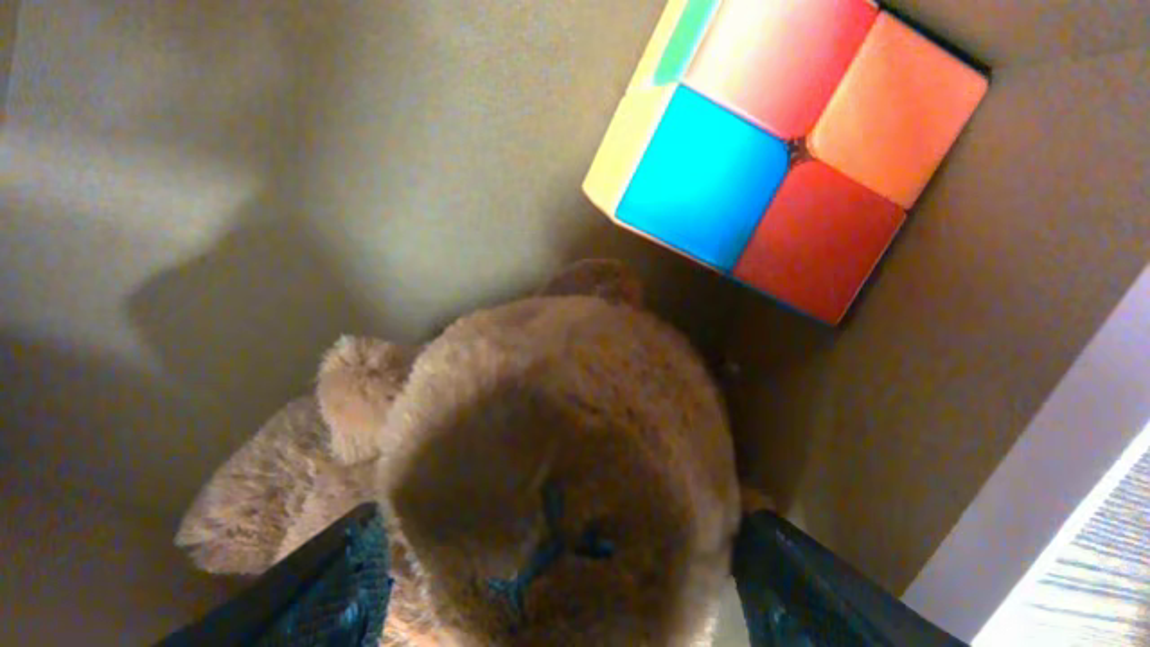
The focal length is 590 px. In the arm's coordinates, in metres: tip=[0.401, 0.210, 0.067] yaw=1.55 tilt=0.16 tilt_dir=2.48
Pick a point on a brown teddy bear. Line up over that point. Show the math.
Brown teddy bear: pixel (539, 450)
Where the gripper would land: (568, 535)
Error right in the picture ≈ -0.004 m
Error up in the picture ≈ 0.021 m
Picture right, in the arm's axes = (cos(yaw), sin(yaw)) = (cos(1.55), sin(1.55)) = (0.021, 1.000)
Picture up, in the arm's axes = (-sin(yaw), cos(yaw)) = (-1.000, 0.021)
Move = error right * picture right + error up * picture up = -0.004 * (0.021, 1.000) + 0.021 * (-1.000, 0.021) = (-0.021, -0.004) m
New position = tip + move = (0.401, 0.210) + (-0.021, -0.004) = (0.380, 0.206) m
Length of the move = sqrt((-0.021)^2 + (-0.004)^2) = 0.021 m
Lined up before the move (within 0.02 m)? 0.021 >= 0.02, so no
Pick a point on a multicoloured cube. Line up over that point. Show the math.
Multicoloured cube: pixel (791, 153)
Where the gripper would land: (568, 535)
Error right in the picture ≈ 0.040 m
Error up in the picture ≈ 0.060 m
Picture right, in the arm's axes = (cos(yaw), sin(yaw)) = (cos(1.55), sin(1.55)) = (0.021, 1.000)
Picture up, in the arm's axes = (-sin(yaw), cos(yaw)) = (-1.000, 0.021)
Move = error right * picture right + error up * picture up = 0.040 * (0.021, 1.000) + 0.060 * (-1.000, 0.021) = (-0.059, 0.041) m
New position = tip + move = (0.401, 0.210) + (-0.059, 0.041) = (0.342, 0.251) m
Length of the move = sqrt((-0.059)^2 + 0.041^2) = 0.072 m
Lined up before the move (within 0.02 m)? 0.072 >= 0.02, so no
